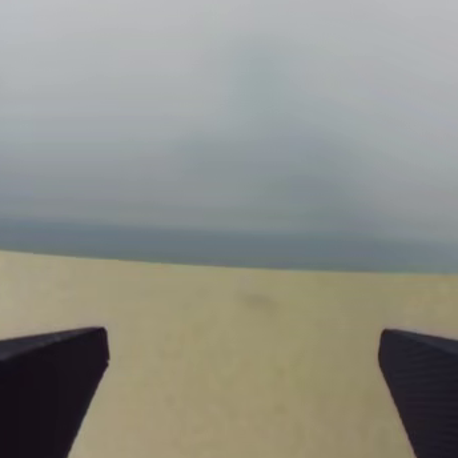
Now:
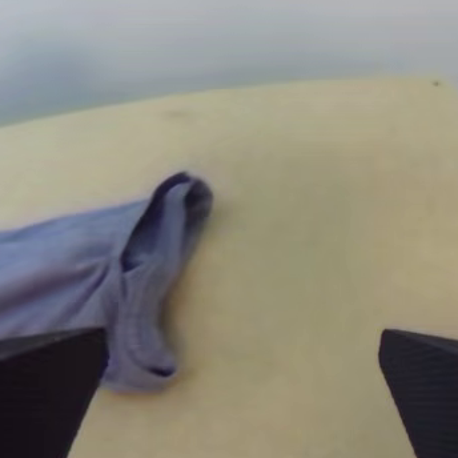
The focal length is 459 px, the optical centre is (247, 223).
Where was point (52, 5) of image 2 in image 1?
[123, 110]
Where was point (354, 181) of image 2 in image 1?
hidden
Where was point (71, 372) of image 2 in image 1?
on the gripper
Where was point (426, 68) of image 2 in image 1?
out of view
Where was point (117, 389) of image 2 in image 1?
out of view
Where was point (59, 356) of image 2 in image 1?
on the gripper
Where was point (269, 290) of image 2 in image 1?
out of view
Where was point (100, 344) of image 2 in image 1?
on the gripper
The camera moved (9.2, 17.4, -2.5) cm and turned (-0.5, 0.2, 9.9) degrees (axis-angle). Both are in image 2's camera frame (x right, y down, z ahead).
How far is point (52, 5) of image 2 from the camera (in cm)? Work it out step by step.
In image 1: (123, 110)
Lens distortion: too large to triangulate
Depth: about 49.6 cm
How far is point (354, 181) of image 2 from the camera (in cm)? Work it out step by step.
In image 1: hidden, so can't triangulate
Depth: about 36.7 cm
